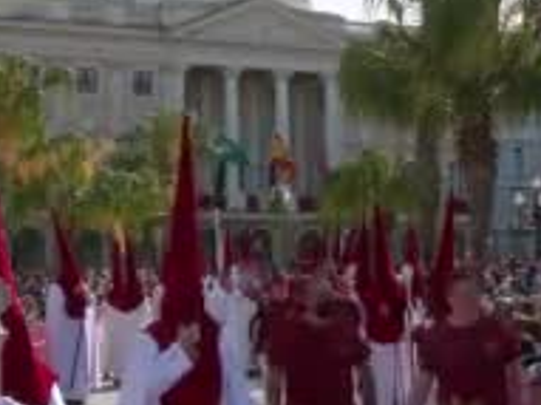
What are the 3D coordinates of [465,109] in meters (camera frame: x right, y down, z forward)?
(2.96, -1.42, 25.18)

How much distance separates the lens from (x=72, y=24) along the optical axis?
72.5 m

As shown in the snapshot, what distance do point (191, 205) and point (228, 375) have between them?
102cm

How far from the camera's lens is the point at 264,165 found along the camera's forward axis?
79.4 meters

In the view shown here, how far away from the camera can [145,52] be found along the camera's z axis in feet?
247

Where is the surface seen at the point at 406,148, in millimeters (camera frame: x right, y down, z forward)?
(4812, -1916, 58898)

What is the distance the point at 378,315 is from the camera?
636 inches

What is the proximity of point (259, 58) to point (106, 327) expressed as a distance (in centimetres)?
5358

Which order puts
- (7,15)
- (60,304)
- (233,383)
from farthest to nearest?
(7,15) > (60,304) > (233,383)

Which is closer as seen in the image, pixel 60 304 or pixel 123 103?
pixel 60 304

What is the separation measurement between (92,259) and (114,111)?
10.3 m

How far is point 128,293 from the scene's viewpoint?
80.7 feet

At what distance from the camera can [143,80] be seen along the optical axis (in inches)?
2967

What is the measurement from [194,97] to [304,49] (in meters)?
6.02

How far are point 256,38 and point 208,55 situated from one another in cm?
299

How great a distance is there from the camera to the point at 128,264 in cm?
2553

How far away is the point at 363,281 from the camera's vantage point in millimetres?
16806

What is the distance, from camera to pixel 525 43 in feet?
78.5

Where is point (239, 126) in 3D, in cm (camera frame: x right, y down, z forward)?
(-150, -367, 7930)

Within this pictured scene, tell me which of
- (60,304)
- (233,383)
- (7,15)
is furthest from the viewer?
(7,15)

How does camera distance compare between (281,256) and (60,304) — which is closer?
(60,304)

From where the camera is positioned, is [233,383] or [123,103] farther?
[123,103]

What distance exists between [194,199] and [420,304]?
29.5 feet
